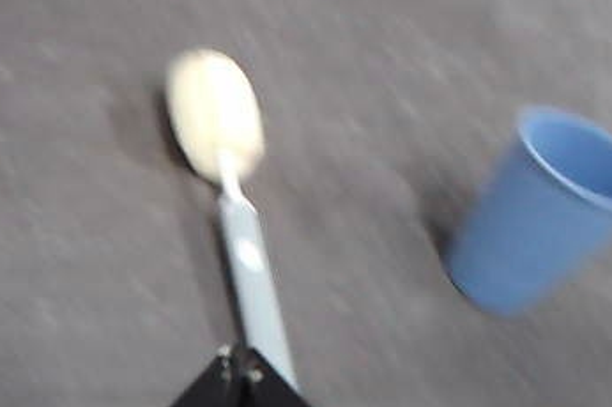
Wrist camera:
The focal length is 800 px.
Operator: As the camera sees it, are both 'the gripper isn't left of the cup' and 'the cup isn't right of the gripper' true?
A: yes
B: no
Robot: B
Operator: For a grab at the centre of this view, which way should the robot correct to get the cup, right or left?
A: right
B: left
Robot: A
